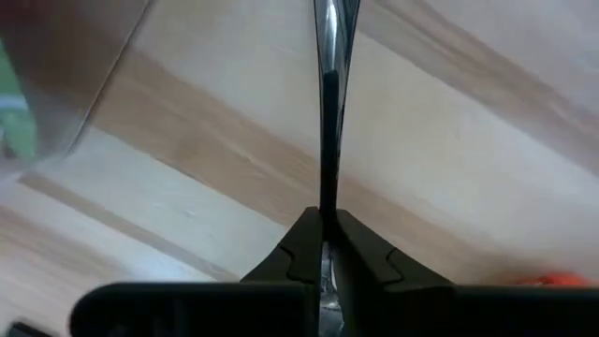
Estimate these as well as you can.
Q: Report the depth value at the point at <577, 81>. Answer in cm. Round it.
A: Estimated at 12 cm.
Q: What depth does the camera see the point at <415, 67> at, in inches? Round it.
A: It's about 5 in away.
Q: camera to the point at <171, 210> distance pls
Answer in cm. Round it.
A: The depth is 15 cm.
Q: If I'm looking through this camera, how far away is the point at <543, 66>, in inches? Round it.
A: The camera is 5 in from the point at <543, 66>.
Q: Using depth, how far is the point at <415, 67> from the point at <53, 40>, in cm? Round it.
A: 15 cm or so.
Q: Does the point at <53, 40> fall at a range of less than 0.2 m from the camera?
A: Yes
